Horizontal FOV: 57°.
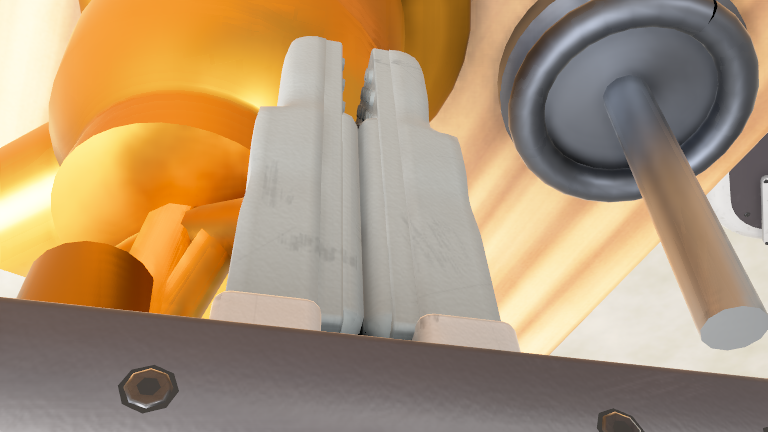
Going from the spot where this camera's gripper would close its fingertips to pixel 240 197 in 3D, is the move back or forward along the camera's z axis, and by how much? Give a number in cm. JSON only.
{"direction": "forward", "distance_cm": 2.9}

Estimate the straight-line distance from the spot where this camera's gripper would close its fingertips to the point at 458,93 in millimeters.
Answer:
196

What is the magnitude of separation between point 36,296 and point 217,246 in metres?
0.043

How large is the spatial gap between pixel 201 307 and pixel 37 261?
3.6 centimetres

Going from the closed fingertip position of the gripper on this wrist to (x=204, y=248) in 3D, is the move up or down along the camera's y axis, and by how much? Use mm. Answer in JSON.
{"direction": "down", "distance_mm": 32}

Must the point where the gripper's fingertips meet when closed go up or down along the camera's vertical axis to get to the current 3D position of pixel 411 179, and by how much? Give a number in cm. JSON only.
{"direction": "down", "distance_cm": 1.8}

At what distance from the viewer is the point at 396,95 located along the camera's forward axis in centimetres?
12.9

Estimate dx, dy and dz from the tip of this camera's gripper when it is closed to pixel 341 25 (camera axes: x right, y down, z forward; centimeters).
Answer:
(-0.4, -3.1, 5.4)

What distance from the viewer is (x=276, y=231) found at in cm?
9.3

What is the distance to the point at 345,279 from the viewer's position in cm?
9.0

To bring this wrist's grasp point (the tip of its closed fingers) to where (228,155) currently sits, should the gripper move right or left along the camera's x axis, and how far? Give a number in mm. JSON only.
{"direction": "left", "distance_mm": 30}

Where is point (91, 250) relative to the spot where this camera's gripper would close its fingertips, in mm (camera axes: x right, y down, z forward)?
(-54, 31, 0)

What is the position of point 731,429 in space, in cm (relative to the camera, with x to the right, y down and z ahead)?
(3.4, 2.1, 7.0)

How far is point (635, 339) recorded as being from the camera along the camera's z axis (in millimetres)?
1563

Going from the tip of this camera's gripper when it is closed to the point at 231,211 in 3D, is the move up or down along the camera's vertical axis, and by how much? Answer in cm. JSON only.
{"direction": "down", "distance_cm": 2.3}

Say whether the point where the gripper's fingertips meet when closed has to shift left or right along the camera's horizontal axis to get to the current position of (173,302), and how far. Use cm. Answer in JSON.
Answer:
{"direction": "left", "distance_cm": 3.8}

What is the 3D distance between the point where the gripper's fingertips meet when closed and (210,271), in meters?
0.051

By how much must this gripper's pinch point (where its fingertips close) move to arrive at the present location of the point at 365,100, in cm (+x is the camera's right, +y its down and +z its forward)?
(0.5, 0.2, -1.5)

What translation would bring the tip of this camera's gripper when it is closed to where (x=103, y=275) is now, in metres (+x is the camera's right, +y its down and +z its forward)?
(-0.049, 0.036, -0.005)
